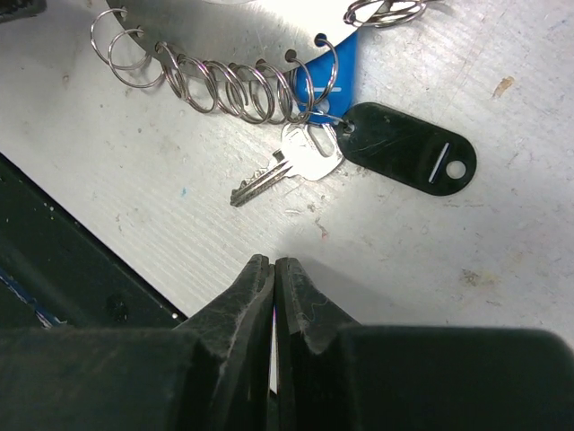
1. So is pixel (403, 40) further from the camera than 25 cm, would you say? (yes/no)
No.
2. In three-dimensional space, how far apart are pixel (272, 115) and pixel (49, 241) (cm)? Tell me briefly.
Best guess: 14.5 cm.
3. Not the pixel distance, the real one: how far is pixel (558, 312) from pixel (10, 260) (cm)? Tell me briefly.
26.7 cm
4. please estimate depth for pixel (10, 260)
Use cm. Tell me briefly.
Pixel (10, 260) sits about 22.0 cm away.
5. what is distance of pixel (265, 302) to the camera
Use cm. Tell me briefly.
The depth is 10.5 cm.
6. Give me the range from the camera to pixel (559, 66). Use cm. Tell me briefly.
11.9 cm from the camera.
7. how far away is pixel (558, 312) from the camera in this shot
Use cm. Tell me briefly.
That's 13.3 cm.
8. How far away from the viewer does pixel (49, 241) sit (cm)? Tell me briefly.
20.7 cm, roughly.
